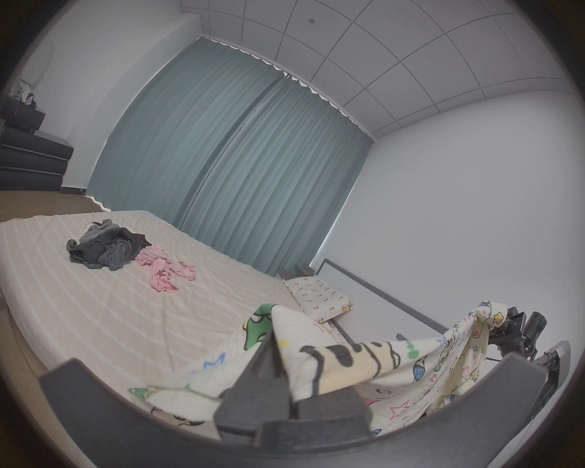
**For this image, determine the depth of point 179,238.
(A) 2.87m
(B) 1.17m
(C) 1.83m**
(B) 1.17m

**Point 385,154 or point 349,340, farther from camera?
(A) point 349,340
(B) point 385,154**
(B) point 385,154

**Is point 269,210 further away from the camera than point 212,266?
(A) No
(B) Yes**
(B) Yes

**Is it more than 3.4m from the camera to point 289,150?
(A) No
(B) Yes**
(A) No

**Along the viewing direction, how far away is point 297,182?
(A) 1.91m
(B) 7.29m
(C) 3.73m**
(A) 1.91m

